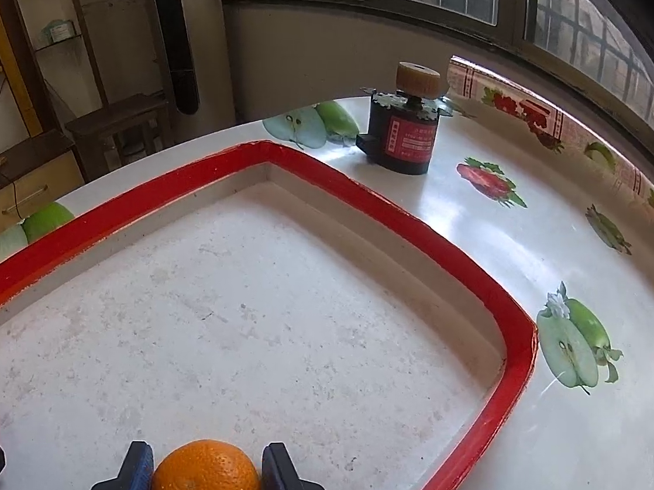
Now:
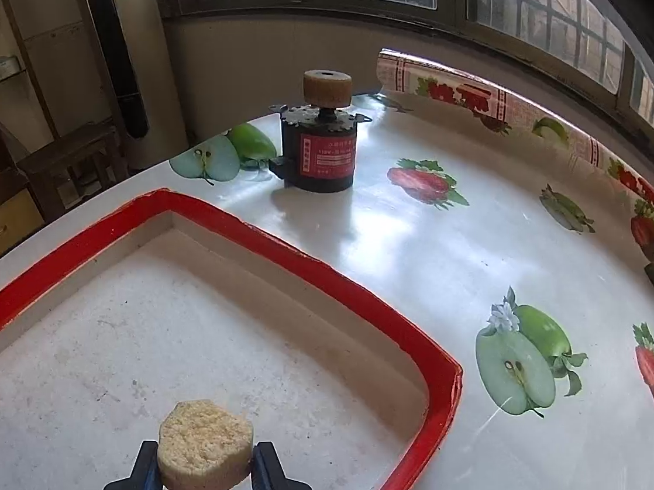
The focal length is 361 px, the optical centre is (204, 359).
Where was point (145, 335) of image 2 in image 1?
[250, 266]
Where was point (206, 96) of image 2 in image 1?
[259, 81]
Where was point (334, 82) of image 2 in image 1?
[426, 75]
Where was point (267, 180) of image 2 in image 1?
[351, 154]
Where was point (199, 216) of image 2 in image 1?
[300, 169]
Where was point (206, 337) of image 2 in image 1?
[311, 274]
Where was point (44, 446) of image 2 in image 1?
[138, 361]
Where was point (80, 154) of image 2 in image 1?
[131, 122]
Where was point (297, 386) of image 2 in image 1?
[397, 327]
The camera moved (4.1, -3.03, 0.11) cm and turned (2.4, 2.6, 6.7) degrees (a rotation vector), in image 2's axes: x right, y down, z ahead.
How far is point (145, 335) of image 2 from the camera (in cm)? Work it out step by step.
Same point in image 1: (250, 266)
Lens distortion: small
Without the rotation = (250, 266) rotated by (-2.4, -2.6, -6.7) degrees = (223, 279)
Disparity in x = 223 − 145 = 78 px
Pixels from centre = 223 − 204 = 19 px
Depth = (focal length × move right − pixels from centre × move ahead) ÷ disparity = (361 × 4.1 − 19 × 0.11) ÷ 78 = (1480.1 − 2.09) ÷ 78 = 1478.01 ÷ 78 = 18.9 cm
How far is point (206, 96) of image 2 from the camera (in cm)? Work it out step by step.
Same point in image 1: (259, 81)
Lens distortion: too large to triangulate
Depth ≈ 153.5 cm
